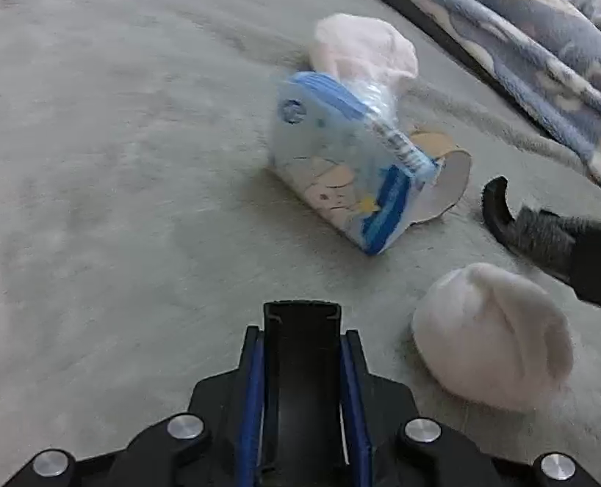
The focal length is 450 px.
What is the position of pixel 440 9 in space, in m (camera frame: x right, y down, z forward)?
(0.142, -0.237, 0.399)

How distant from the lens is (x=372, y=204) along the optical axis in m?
0.186

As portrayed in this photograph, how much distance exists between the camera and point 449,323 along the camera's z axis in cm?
15.5

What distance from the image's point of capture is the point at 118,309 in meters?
0.157

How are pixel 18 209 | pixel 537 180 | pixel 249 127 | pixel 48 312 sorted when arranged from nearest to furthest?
pixel 48 312, pixel 18 209, pixel 249 127, pixel 537 180

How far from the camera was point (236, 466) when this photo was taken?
7.4cm

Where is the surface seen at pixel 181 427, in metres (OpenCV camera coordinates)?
(-0.023, 0.035, 0.079)

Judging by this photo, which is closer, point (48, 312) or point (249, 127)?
point (48, 312)

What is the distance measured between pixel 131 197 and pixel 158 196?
1.2 cm

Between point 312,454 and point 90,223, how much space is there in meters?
0.134

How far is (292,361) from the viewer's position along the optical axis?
111 mm

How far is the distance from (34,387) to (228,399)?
8.8cm

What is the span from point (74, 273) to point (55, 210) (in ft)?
0.113

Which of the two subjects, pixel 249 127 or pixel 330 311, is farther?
pixel 249 127

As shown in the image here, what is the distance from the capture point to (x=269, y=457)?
96 millimetres

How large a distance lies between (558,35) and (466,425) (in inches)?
14.58

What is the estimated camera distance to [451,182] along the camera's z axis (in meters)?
0.220

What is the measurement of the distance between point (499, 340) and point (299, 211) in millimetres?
107

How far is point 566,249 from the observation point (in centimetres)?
10.4

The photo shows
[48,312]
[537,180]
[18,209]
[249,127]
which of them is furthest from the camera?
[537,180]

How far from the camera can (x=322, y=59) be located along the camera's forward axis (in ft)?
0.866

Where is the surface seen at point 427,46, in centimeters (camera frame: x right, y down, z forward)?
(12.1, -18.7, 39.1)

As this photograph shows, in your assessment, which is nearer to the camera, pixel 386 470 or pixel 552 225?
pixel 386 470
